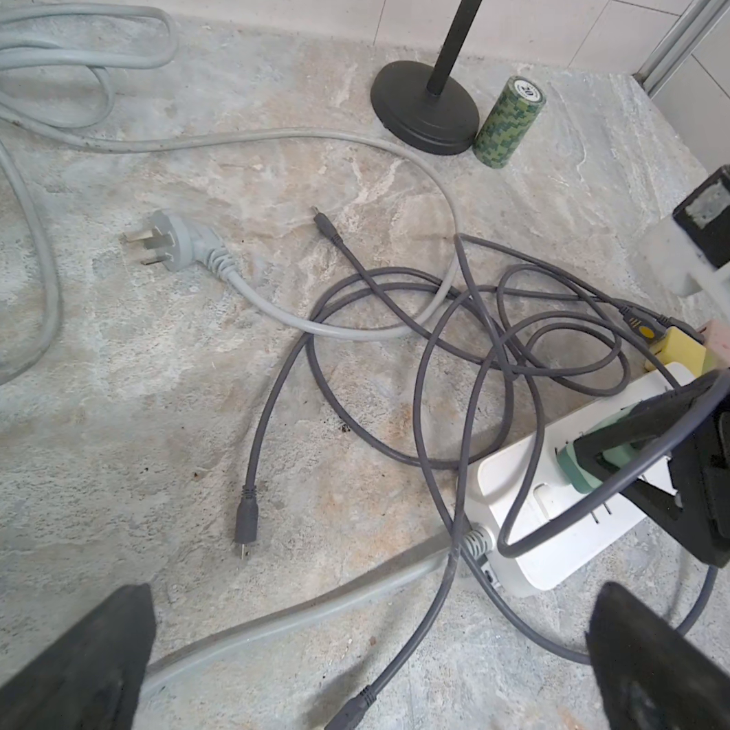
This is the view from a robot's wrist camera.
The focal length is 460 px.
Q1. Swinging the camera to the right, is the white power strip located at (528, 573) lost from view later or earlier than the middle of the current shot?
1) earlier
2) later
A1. 2

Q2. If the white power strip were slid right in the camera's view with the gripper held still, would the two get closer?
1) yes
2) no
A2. 2

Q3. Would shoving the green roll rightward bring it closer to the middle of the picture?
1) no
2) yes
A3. 1

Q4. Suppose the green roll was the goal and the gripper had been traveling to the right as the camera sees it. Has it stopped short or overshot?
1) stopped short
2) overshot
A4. 1

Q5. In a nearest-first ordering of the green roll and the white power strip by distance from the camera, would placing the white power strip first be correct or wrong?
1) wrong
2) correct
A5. 2

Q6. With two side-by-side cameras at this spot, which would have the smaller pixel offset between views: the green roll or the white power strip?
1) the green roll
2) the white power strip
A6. 1

